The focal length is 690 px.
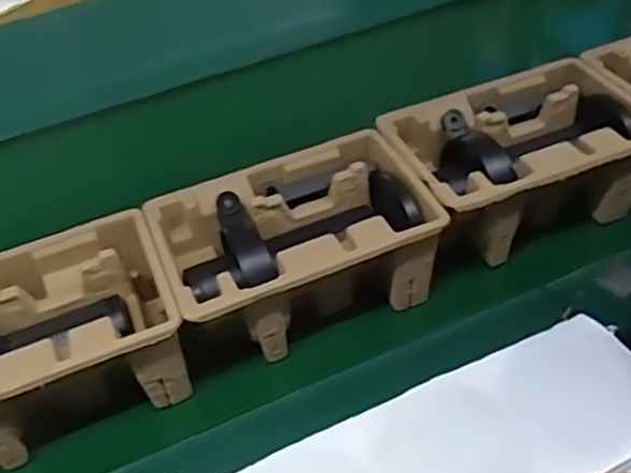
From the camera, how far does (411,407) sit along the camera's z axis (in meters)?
0.462

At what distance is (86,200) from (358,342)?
684 mm

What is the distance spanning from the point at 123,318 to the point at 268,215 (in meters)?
0.147

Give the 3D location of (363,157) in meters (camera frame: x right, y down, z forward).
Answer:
(0.045, -0.073, 0.643)

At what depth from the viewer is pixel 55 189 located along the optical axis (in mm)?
1119

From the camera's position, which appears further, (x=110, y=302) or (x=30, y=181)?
(x=30, y=181)

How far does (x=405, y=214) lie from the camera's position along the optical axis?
0.580 metres

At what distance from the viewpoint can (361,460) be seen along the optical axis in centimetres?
44.5

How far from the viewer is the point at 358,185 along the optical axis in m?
0.615

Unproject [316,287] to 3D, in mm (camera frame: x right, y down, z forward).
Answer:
(1, 44, 597)

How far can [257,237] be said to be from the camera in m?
0.586

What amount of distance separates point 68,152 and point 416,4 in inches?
23.83

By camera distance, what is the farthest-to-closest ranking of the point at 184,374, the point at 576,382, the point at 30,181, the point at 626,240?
1. the point at 30,181
2. the point at 626,240
3. the point at 184,374
4. the point at 576,382

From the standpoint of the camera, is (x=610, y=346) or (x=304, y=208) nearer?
(x=610, y=346)

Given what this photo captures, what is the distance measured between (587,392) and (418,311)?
0.197 metres

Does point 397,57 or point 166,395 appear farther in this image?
point 397,57

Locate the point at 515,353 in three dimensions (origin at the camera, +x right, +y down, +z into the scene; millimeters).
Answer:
(139, 81, 479)

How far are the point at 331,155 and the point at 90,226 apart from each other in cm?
22.1

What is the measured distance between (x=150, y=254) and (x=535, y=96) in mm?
396

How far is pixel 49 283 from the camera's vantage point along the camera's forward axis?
0.582 meters

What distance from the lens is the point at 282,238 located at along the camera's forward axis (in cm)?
55.5

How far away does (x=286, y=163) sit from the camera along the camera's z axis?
2.065ft

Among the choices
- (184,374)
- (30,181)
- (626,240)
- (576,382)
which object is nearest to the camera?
(576,382)
